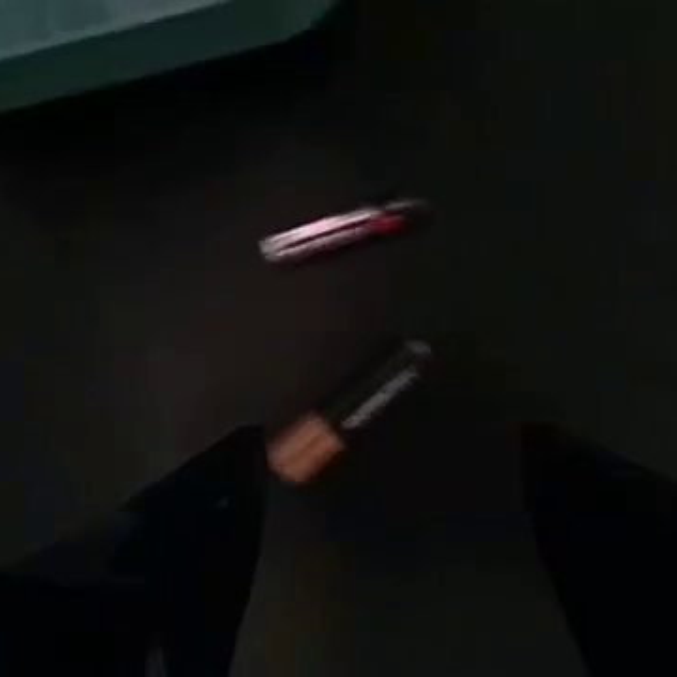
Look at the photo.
- the silver battery at pixel (335, 232) distance from fingertips: 85 millimeters.
